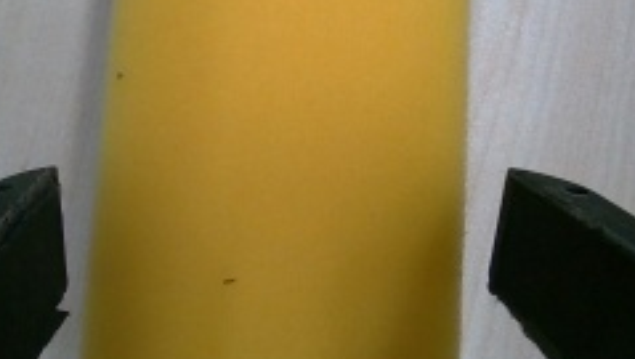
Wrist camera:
1. Tell me how far into the scene the point at (516, 155) sits, measured from the camera. [m]
0.151 m
2. Tell me how far into the scene the point at (498, 1) sits, measured from the camera. [m]
0.153 m
3. Tell me how far into the scene the point at (293, 275) sits, measured from the camera. [m]
0.106 m
4. Tell me how far into the scene the point at (333, 280) sits, measured from the camera. [m]
0.107 m
5. Tell me how far into the scene the point at (139, 33) sits, measured from the camera. [m]
0.105 m
6. Tell me how far into the scene the point at (251, 113) sits, measured from the camera. [m]
0.107 m
7. depth from camera for the point at (211, 317)
[m]
0.103 m
